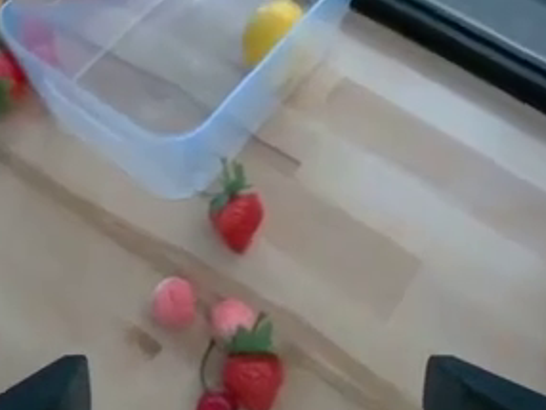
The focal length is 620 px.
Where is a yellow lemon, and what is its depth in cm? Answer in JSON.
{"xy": [264, 27], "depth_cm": 38.3}
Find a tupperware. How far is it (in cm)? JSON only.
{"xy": [128, 48], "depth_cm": 42.3}
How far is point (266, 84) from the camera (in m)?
0.350
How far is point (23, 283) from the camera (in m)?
0.364
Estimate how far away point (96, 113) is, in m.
0.328
